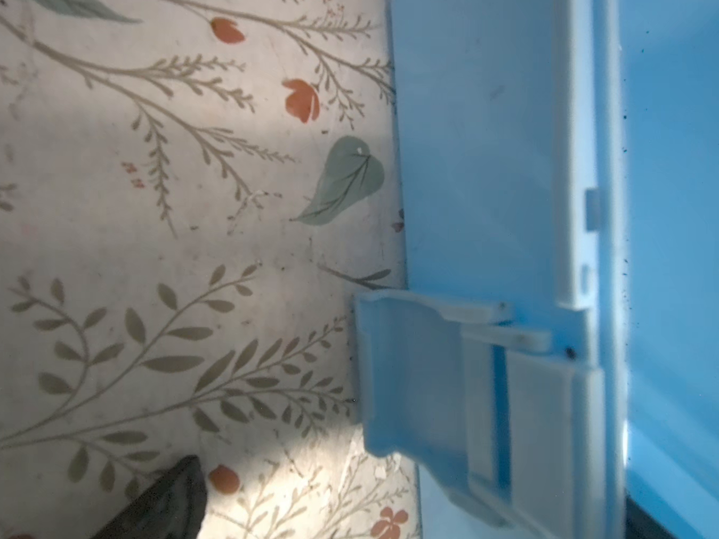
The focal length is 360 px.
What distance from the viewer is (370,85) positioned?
0.388ft

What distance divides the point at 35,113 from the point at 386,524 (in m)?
0.149

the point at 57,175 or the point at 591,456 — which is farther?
the point at 57,175

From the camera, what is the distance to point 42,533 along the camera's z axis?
87 millimetres

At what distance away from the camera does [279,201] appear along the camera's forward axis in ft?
0.352

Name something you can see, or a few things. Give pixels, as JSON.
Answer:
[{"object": "blue latch", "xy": [421, 394]}]

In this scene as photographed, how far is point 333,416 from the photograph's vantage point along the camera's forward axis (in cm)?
11.7

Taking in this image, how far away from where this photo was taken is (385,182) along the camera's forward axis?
0.401 feet

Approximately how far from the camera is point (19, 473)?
8.5 centimetres

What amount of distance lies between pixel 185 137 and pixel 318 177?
1.44 inches

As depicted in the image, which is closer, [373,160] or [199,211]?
[199,211]

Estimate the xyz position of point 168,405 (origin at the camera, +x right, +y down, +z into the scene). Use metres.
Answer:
(-0.050, 0.033, 0.097)

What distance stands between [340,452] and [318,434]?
1.1cm

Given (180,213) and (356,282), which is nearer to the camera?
(180,213)

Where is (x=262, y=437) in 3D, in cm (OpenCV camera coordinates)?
(-2.8, 4.6, 10.8)

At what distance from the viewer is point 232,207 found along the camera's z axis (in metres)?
0.102

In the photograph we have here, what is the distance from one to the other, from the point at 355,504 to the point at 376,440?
0.027 m

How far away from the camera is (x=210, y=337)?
101mm
